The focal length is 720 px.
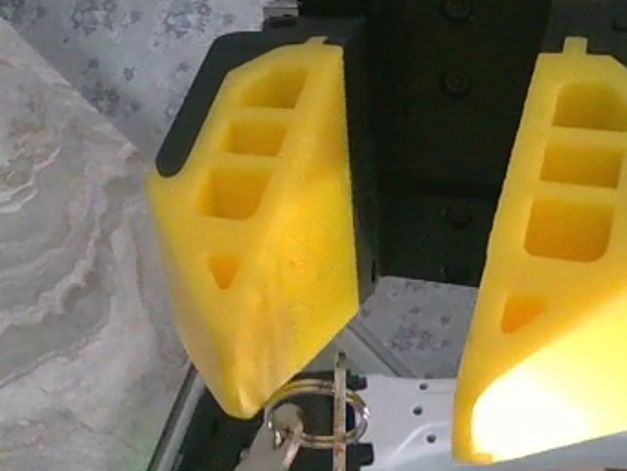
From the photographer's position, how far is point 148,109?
0.700 meters

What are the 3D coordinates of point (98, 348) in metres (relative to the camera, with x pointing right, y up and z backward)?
(-0.151, -0.080, -0.508)

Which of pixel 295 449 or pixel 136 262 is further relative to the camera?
pixel 136 262

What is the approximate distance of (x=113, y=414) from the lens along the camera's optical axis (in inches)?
19.21

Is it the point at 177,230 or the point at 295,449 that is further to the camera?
the point at 295,449

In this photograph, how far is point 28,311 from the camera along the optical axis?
0.479m

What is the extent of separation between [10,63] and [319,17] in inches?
20.33

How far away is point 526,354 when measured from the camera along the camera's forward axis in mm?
85

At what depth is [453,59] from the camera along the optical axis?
14.2cm

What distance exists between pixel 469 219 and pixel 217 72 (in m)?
0.064

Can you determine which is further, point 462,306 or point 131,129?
point 462,306

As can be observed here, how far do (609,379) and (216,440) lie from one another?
1.465 ft

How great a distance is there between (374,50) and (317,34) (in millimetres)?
15

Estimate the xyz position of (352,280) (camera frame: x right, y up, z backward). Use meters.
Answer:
(0.008, -0.009, -0.149)

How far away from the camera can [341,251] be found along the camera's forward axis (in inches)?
5.46

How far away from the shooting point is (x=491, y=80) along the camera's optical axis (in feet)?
0.465

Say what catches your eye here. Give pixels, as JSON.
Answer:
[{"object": "thin metal key", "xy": [337, 444]}]

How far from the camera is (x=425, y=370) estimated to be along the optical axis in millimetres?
818
